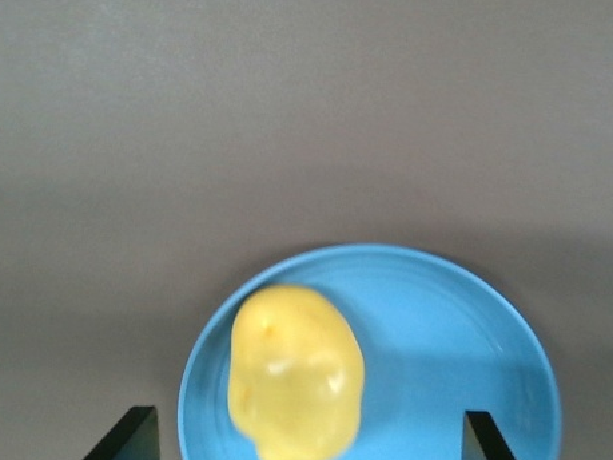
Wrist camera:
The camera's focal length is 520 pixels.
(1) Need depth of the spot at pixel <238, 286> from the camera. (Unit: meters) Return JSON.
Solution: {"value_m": 0.284}
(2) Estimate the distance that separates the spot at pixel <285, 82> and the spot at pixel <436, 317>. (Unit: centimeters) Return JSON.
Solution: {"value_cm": 14.5}
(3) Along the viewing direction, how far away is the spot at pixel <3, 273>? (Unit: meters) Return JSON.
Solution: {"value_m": 0.297}
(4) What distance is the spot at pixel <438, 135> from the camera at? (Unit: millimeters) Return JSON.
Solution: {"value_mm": 260}
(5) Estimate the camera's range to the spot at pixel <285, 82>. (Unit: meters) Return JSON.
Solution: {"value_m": 0.263}
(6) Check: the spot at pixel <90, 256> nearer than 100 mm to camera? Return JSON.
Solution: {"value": false}
